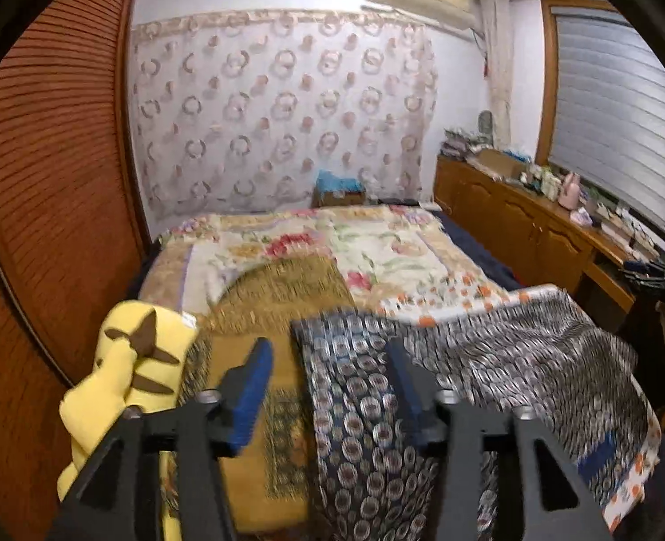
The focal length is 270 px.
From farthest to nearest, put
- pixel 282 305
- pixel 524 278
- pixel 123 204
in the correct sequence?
pixel 524 278, pixel 123 204, pixel 282 305

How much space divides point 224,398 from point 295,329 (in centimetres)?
18.1

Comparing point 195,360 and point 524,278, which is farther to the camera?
point 524,278

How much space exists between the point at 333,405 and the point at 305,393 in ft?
0.095

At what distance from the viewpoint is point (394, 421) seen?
0.602 ft

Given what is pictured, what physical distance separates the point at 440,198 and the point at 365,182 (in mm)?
668

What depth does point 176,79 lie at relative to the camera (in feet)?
4.077

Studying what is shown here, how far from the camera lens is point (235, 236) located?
41.61 inches

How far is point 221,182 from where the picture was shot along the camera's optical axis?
5.610 ft

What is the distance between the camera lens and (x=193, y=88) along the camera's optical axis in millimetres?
1316

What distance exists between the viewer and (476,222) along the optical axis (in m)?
1.734

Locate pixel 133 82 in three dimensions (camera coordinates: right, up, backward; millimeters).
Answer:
(-1325, 1285, -1134)

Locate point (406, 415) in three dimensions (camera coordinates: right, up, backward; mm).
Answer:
(24, -47, -78)

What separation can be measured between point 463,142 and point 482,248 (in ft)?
3.553

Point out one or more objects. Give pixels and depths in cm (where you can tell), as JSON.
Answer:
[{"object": "louvred wooden door", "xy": [47, 179]}, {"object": "dark patterned garment", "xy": [491, 379], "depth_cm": 27.2}, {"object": "gold cloth", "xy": [286, 286], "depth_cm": 30.0}, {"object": "yellow plush toy", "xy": [127, 370], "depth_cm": 29.2}]

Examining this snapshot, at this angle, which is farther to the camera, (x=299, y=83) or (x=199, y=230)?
(x=299, y=83)

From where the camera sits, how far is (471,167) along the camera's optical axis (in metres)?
1.686

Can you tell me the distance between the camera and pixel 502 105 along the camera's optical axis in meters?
1.497
